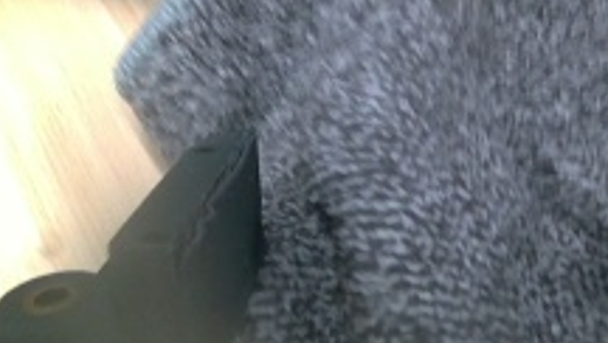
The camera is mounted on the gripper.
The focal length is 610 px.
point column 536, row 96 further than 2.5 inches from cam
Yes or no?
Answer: Yes.
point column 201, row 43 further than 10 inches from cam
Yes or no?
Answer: No.
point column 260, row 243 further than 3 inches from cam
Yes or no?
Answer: Yes.
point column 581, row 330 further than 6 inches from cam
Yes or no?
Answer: No.
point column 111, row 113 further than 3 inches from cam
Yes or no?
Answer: Yes.
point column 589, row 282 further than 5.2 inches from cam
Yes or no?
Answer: No.
